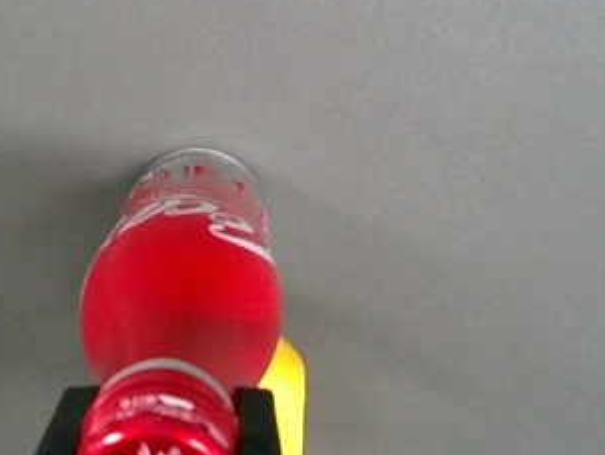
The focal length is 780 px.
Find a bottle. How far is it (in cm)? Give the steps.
Location: (181, 297)
Endpoints: (84, 353), (268, 362)
Size in pixels = √((268 - 84)² + (362 - 353)²) = 184 px
Actual size ≈ 4.0 cm
Distance from the camera = focal length · actual size / size in pixels = 780 · 4.0 / 184 = 17.0 cm
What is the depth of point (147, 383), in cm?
12.5
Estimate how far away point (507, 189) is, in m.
0.294
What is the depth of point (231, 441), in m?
0.120
